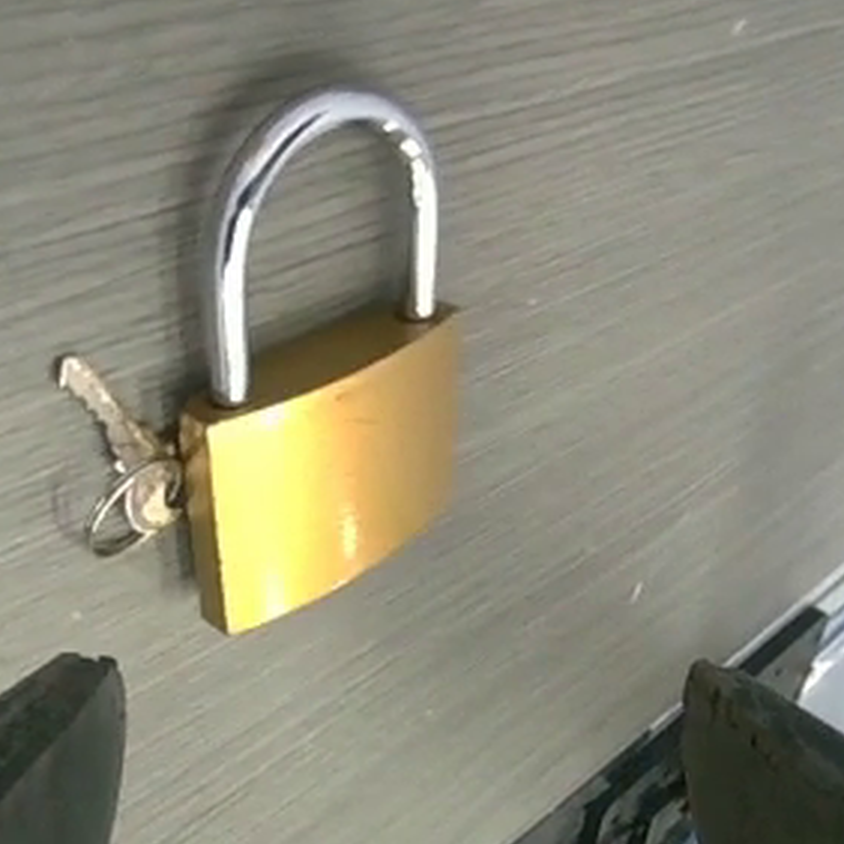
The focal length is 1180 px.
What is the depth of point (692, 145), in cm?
31.0
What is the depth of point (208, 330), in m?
0.204
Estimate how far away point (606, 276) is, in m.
0.308
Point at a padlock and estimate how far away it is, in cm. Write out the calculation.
Location: (318, 444)
Endpoints: (317, 94), (317, 600)
Apparent size = 600 - 94 = 506 px
Real size ≈ 9.9 cm
Distance from the camera = focal length · real size / apparent size = 1180 · 9.9 / 506 = 23.1 cm
